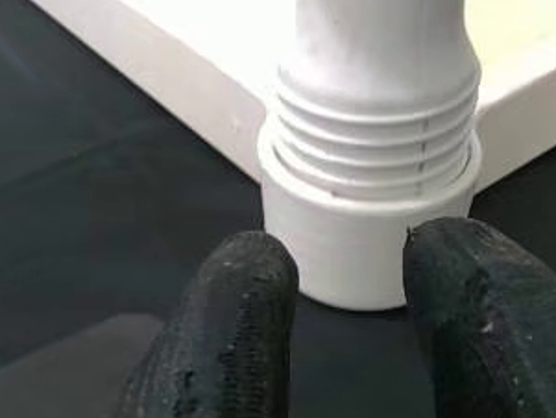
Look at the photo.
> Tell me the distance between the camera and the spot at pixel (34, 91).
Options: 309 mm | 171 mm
309 mm
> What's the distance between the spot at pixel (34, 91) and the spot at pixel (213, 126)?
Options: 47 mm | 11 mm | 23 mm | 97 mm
97 mm
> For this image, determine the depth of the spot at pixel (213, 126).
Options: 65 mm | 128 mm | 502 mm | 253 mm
253 mm
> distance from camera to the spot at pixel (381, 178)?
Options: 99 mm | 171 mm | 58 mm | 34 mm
171 mm
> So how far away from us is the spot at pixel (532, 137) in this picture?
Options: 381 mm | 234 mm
234 mm
